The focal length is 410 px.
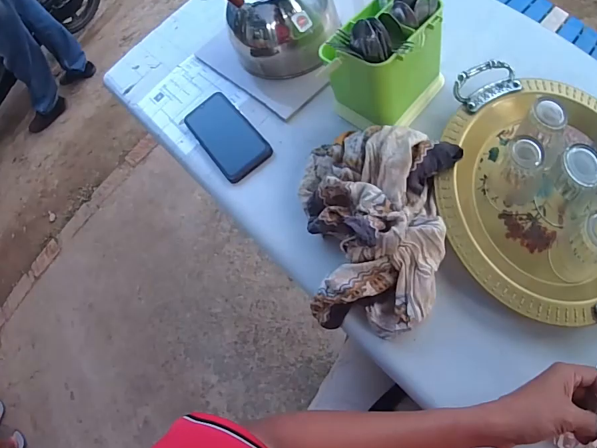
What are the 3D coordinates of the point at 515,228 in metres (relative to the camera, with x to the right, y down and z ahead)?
(0.266, 0.004, 0.451)

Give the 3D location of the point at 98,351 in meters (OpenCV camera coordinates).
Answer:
(-0.703, 0.448, 1.274)

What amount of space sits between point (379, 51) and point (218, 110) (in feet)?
0.989

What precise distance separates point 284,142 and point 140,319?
0.951m

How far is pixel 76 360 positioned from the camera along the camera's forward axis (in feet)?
4.200

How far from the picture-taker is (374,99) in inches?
18.82

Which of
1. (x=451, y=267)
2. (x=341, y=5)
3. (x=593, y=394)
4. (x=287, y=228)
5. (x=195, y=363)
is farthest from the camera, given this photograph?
(x=195, y=363)

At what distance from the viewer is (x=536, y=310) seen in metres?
0.388

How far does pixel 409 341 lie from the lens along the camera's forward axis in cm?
44.0

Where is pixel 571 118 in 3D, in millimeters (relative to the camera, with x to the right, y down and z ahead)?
(381, -149, 463)

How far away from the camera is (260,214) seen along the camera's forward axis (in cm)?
55.5

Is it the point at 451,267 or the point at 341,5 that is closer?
the point at 451,267

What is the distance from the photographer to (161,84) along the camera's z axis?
0.689 metres

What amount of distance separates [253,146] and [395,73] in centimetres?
23.7

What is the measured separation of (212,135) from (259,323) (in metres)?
0.709

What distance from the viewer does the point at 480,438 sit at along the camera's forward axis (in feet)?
0.984

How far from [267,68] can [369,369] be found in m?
0.489

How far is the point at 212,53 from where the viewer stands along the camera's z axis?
2.243 ft

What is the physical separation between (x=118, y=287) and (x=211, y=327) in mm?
410

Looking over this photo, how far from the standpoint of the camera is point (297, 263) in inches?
20.60

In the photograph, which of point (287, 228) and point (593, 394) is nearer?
point (593, 394)

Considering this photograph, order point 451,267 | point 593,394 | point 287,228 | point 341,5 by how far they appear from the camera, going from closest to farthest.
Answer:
point 593,394 < point 451,267 < point 287,228 < point 341,5
